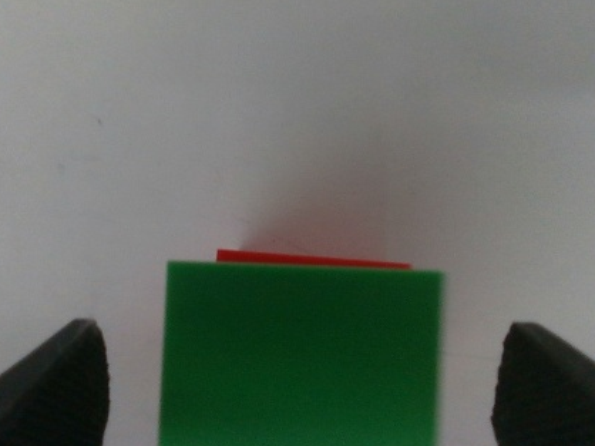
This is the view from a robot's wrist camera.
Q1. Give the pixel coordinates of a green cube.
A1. <301, 354>

